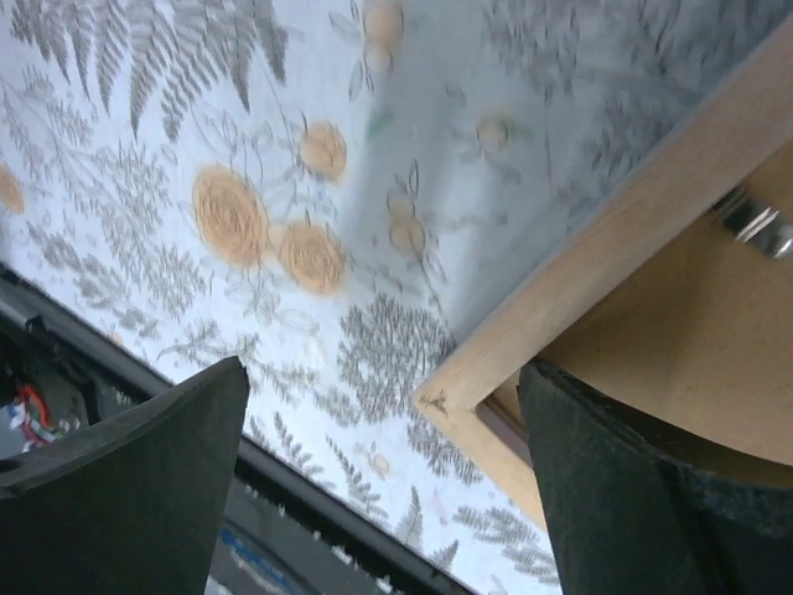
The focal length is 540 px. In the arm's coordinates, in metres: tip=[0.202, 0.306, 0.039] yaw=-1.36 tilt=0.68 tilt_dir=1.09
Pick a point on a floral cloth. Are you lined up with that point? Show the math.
Floral cloth: pixel (279, 179)
Where the gripper would land if lowered vertically: (438, 319)
Offset right in the picture ≈ -0.062 m
Offset up in the picture ≈ 0.039 m
Picture right, in the arm's axes = (cos(yaw), sin(yaw)) = (cos(-1.36), sin(-1.36)) = (0.209, -0.978)
Picture up, in the arm's axes = (-sin(yaw), cos(yaw)) = (0.978, 0.209)
Move = offset right × picture right + offset up × picture up = -0.062 × (0.209, -0.978) + 0.039 × (0.978, 0.209) = (0.025, 0.069) m
New position = tip + move = (0.202, 0.306) + (0.025, 0.069) = (0.227, 0.375) m
Distance to move = √(0.025² + 0.069²) = 0.073 m
Lined up (within 0.02 m)? 0.073 ≥ 0.02, so no
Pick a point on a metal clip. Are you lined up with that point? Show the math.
Metal clip: pixel (756, 223)
Where the gripper would land if lowered vertically: (438, 319)
Offset right in the picture ≈ 0.077 m
Offset up in the picture ≈ 0.046 m
Picture right, in the arm's axes = (cos(yaw), sin(yaw)) = (cos(-1.36), sin(-1.36)) = (0.209, -0.978)
Picture up, in the arm's axes = (-sin(yaw), cos(yaw)) = (0.978, 0.209)
Move = offset right × picture right + offset up × picture up = 0.077 × (0.209, -0.978) + 0.046 × (0.978, 0.209) = (0.061, -0.066) m
New position = tip + move = (0.202, 0.306) + (0.061, -0.066) = (0.263, 0.240) m
Distance to move = √(0.061² + (-0.066)²) = 0.090 m
Lined up (within 0.02 m)? 0.090 ≥ 0.02, so no
